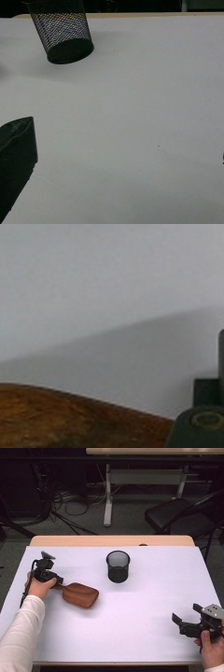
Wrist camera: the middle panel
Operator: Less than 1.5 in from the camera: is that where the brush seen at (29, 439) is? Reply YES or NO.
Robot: NO.
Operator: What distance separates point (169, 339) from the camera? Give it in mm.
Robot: Around 117 mm.
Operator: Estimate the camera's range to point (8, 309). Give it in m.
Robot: 0.118 m from the camera.
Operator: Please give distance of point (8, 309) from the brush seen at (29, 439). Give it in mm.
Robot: I'd say 38 mm.
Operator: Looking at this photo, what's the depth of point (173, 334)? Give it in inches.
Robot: 4.6 in or so.
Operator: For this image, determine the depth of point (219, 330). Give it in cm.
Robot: 11.8 cm or so.
